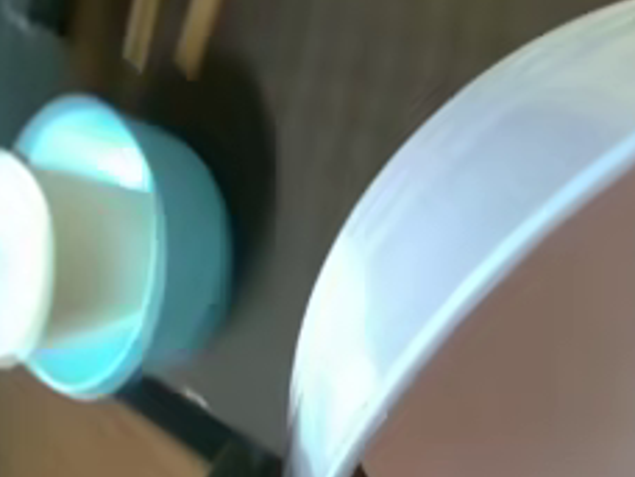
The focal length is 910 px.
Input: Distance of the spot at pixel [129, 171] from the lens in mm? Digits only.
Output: 356
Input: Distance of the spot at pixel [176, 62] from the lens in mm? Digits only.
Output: 399
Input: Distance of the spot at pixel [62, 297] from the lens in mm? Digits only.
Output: 312
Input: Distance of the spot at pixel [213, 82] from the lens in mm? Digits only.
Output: 383
